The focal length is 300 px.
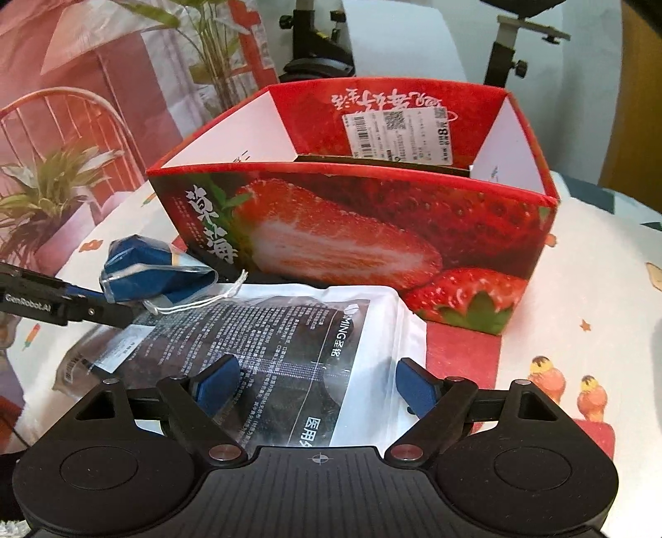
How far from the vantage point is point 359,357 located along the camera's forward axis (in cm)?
13.6

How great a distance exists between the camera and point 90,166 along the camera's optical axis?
0.421m

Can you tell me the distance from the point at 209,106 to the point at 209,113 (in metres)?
0.018

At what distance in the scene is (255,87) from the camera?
70.8cm

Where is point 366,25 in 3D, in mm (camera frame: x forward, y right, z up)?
(624, 142, 742)

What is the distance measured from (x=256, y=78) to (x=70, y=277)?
687 mm

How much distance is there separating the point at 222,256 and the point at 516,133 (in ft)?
0.948

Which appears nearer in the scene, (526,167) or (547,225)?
(547,225)

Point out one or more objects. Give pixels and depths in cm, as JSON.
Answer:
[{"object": "strawberry box", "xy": [360, 232], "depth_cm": 19.0}]

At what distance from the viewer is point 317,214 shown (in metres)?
0.193

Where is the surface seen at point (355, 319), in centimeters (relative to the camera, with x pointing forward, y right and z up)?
(15.0, 1.9, -1.5)

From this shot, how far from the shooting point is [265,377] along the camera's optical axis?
0.452 feet

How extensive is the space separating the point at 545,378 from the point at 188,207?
32.1cm

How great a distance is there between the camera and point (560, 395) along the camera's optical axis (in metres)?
0.166

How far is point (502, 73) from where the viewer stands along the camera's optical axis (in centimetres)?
55.7

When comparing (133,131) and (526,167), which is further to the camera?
(133,131)

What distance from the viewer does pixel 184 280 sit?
0.223 m

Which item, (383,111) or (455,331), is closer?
(455,331)
